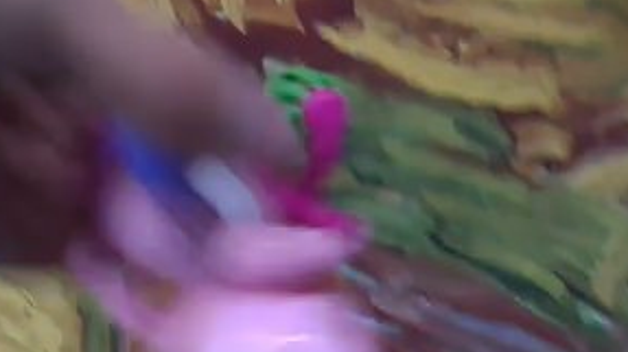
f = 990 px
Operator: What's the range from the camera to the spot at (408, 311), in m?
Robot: 0.419 m, roughly.
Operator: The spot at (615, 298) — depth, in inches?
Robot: I'd say 16.8 in.
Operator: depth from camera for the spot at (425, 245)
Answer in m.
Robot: I'd say 0.421 m.
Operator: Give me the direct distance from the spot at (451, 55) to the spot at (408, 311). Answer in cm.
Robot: That's roughly 11.0 cm.
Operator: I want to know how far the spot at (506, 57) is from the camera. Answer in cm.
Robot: I'd estimate 42.6 cm.
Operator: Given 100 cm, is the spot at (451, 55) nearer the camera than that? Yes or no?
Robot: Yes
